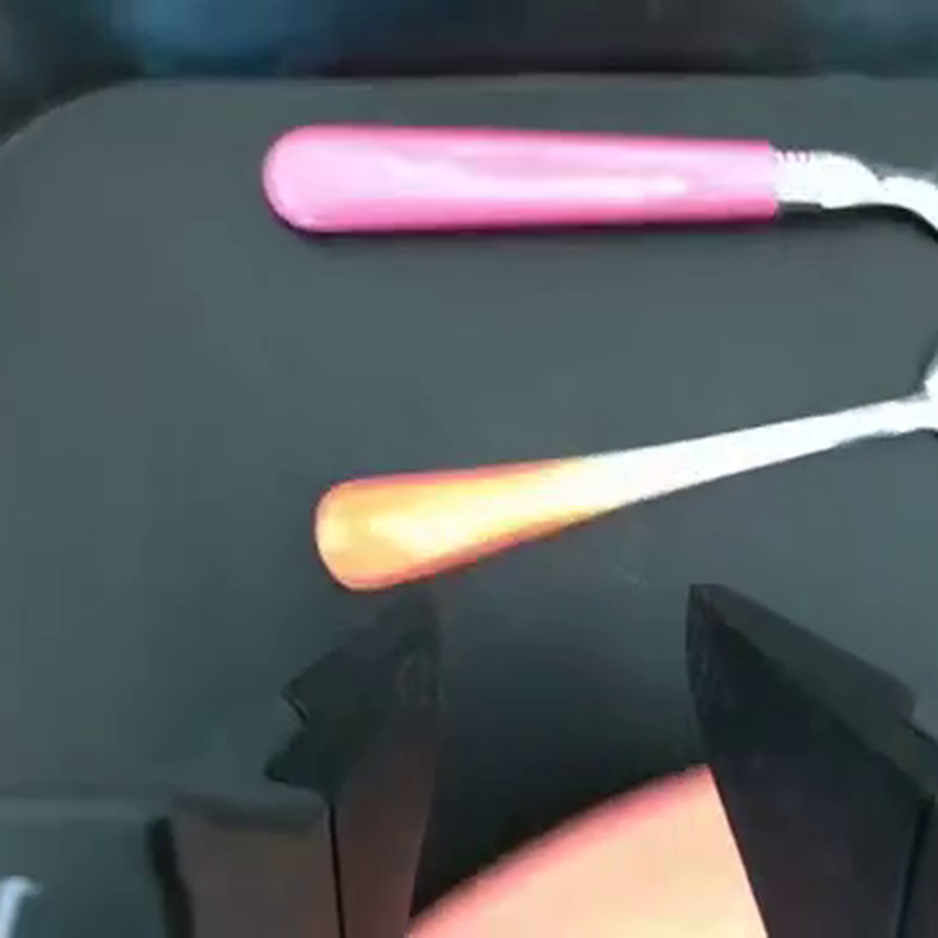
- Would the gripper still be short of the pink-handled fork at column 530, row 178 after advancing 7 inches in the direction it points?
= No
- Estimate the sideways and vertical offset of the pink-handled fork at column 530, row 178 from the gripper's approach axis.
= Left 0.1 inches and up 2.1 inches
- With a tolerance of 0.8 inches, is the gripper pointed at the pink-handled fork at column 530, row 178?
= No
